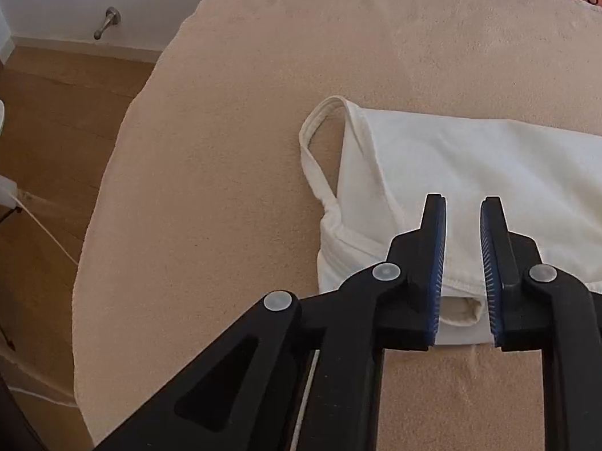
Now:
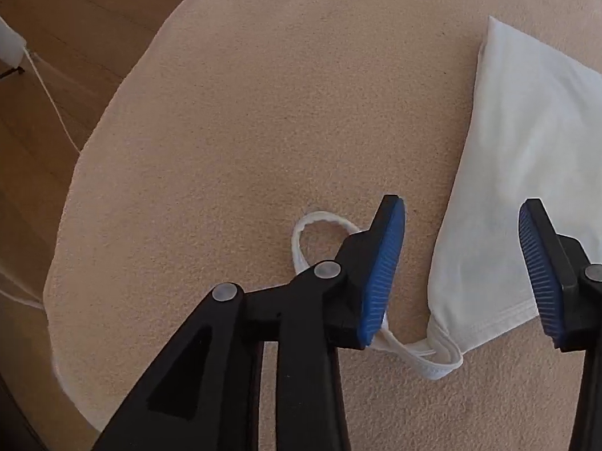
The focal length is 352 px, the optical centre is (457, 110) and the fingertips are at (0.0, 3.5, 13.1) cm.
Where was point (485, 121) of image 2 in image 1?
[353, 209]
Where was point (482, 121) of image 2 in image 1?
[350, 210]
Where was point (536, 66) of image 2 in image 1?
[399, 139]
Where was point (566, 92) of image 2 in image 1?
[439, 155]
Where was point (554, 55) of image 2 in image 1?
[422, 120]
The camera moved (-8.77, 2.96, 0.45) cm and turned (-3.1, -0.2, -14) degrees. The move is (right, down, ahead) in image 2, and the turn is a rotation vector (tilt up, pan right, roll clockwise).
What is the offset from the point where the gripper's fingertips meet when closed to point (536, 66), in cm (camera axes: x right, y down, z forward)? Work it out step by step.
Match in image 1: (399, 139)
Lens distortion: small
Without the rotation = (399, 139) rotated by (3.1, 0.2, 14) degrees = (397, 105)
Shift in x = 397 - 536 = -139 px
Pixels from centre = 397 - 457 = -60 px
Depth = (focal length * move right - pixels from centre * move ahead) / shift = (352 * (-8.77) - (-60) * 0.45) / (-139) = (-3087.04 - (-27)) / (-139) = -3060.04 / (-139) = 22.0 cm
Right of the camera ≈ 5.1 cm
Down from the camera ≈ -2.8 cm
From the fingertips = (right, down, depth) - fingertips = (5.1, -2.8, 22.0) - (0.0, 3.5, 13.1) = (5.1, -6.3, 8.9) cm
Between the fingers? no
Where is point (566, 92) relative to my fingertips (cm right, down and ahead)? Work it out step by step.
Match in image 1: (439, 155)
Lens distortion: small
Without the rotation = (439, 155) rotated by (3.1, 0.2, 14) degrees = (432, 130)
Shift in x = 432 - 566 = -134 px
Pixels from centre = 432 - 457 = -25 px
Depth = (focal length * move right - pixels from centre * move ahead) / shift = (352 * (-8.77) - (-25) * 0.45) / (-134) = (-3087.04 - (-11.25)) / (-134) = -3075.79 / (-134) = 23.0 cm
Right of the camera ≈ 7.4 cm
Down from the camera ≈ -1.2 cm
From the fingertips = (right, down, depth) - fingertips = (7.4, -1.2, 23.0) - (0.0, 3.5, 13.1) = (7.4, -4.7, 9.9) cm
Between the fingers? no
